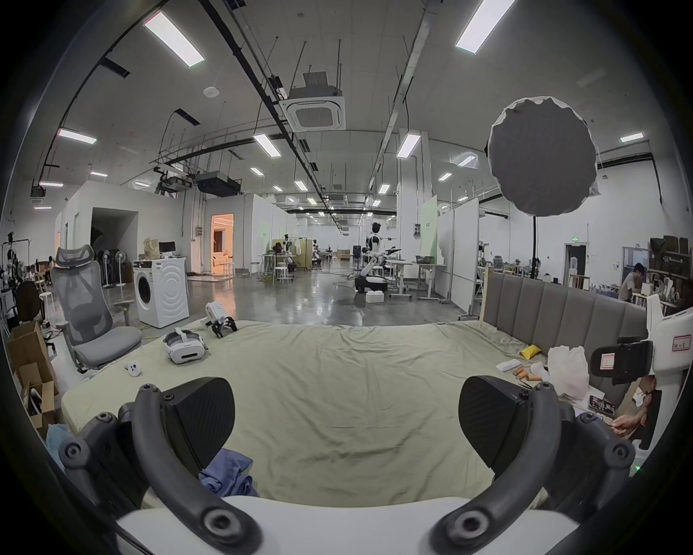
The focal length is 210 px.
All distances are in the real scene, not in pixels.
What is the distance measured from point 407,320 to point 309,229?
18.210 feet

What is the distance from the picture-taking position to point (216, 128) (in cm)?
437.6

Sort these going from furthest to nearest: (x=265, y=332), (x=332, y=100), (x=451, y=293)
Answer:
(x=451, y=293)
(x=332, y=100)
(x=265, y=332)

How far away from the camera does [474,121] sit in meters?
3.95

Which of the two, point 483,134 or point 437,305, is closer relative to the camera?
point 437,305

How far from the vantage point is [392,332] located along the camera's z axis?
110.0 cm

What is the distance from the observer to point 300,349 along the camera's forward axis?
2.886ft

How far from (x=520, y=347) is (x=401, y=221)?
5.56 m

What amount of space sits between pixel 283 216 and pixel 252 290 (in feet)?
12.43

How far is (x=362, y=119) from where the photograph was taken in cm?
489.6

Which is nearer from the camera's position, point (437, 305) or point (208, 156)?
point (437, 305)

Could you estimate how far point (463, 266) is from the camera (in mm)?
2944

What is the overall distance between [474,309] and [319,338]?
297.7 cm

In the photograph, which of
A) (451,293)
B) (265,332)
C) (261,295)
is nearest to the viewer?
(265,332)

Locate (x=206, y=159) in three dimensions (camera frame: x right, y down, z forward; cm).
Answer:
(-498.7, -419.3, 531.3)

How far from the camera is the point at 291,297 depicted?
3948mm

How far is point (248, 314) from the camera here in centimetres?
283.3

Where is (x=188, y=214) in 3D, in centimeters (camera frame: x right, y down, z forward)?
(-560.4, -225.9, 558.7)

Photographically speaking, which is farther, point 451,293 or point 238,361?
point 451,293

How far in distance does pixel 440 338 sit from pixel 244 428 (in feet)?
3.21

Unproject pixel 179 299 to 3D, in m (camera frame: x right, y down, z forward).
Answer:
(-2.177, 0.278, 2.076)

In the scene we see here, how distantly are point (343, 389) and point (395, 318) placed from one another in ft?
7.68

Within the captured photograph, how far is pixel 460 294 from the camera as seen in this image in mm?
3079
